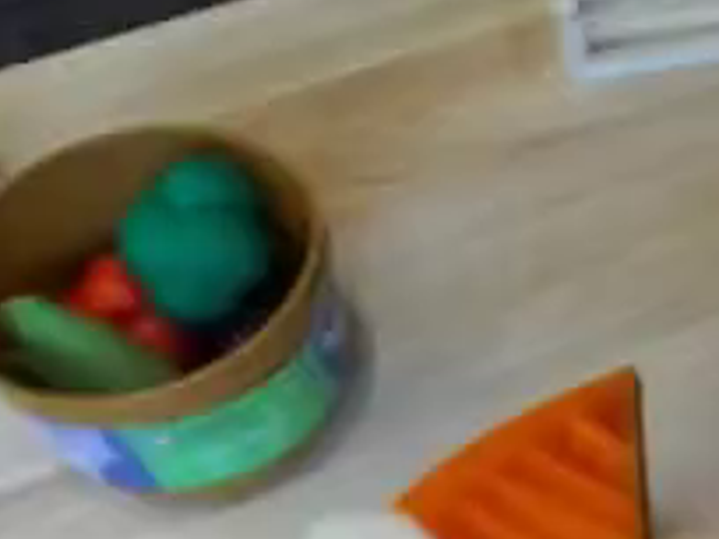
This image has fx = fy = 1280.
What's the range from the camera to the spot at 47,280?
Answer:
roughly 562 millimetres
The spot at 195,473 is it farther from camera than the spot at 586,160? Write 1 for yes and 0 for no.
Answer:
0
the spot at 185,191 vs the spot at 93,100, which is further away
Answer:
the spot at 93,100
